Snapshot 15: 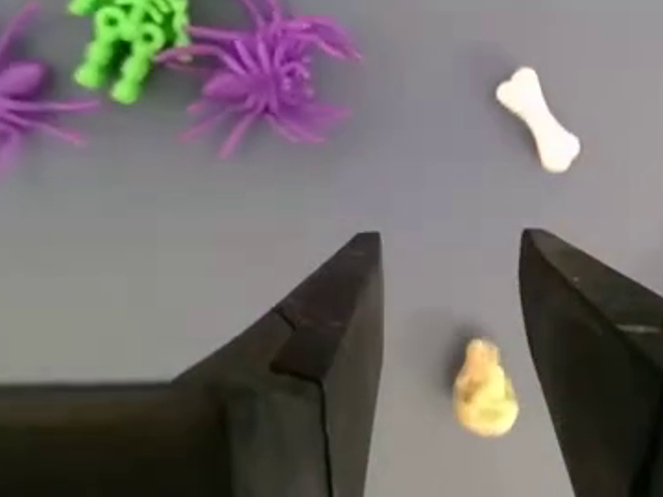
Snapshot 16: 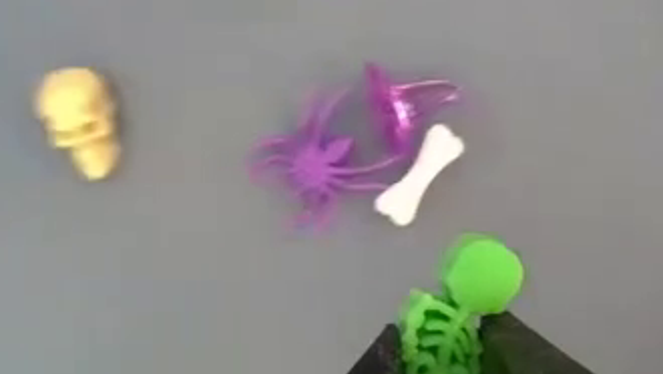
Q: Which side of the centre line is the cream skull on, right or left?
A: left
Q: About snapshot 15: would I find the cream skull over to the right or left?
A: right
